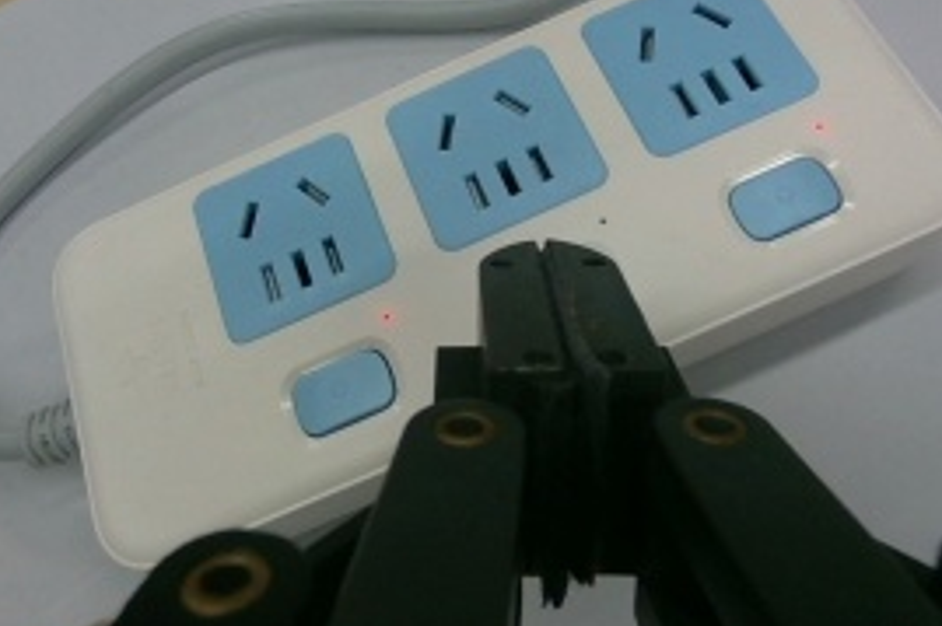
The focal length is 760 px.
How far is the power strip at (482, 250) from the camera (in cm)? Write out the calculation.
Real size ≈ 16.3 cm
Edge pixels: (79, 427), (900, 68)
Size in the image = √((900 - 79)² + (427 - 68)²) = 896 px
Depth = focal length × real size / size in the image = 760 × 16.3 / 896 = 13.8 cm
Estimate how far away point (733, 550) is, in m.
0.056
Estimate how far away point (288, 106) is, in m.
0.192
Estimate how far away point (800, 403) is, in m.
0.147
